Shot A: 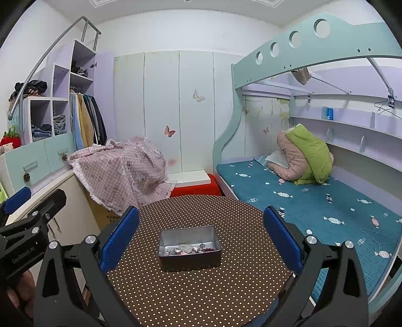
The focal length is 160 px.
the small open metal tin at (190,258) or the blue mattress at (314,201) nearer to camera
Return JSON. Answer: {"result": "small open metal tin"}
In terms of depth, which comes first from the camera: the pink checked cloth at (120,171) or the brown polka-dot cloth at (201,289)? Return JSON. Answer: {"result": "brown polka-dot cloth"}
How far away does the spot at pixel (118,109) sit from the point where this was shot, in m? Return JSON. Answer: {"result_m": 1.493}
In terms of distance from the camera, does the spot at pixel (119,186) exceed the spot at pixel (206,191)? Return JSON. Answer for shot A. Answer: {"result": false}
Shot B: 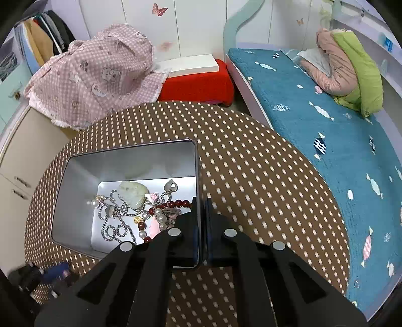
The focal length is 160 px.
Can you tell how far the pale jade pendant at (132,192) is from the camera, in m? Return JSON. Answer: {"result_m": 0.166}
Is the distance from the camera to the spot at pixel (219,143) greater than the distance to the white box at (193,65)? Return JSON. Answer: {"result": false}
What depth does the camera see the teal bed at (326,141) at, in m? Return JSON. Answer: {"result_m": 0.523}
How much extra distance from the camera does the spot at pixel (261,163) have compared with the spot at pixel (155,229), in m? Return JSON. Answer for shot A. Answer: {"result_m": 1.346}
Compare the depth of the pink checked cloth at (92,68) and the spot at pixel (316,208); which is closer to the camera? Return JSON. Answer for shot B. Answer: {"result": "spot at pixel (316,208)"}
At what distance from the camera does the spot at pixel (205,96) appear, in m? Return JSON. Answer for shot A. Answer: {"result_m": 1.645}
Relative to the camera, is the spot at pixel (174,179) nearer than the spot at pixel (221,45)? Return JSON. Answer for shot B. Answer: {"result": true}
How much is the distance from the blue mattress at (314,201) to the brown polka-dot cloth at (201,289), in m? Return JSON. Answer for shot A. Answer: {"result_m": 1.144}
